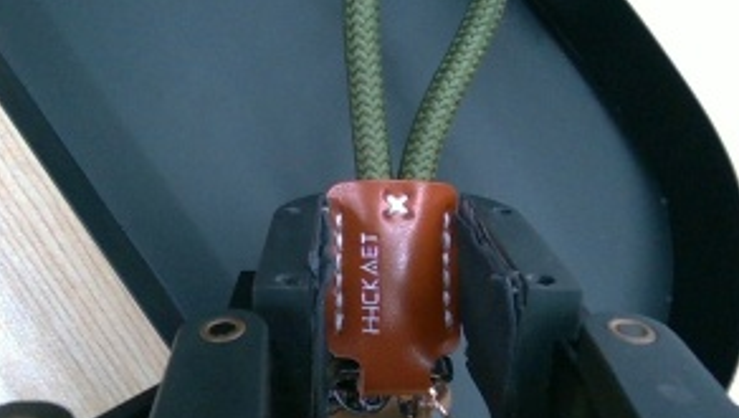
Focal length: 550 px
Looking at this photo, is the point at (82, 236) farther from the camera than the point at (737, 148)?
no
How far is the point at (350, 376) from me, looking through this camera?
around 3.7 inches
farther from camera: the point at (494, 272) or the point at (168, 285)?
the point at (168, 285)
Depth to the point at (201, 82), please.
around 6.6 inches
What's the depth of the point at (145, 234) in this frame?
around 6.3 inches
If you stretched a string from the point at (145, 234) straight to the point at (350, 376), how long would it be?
around 3.6 inches
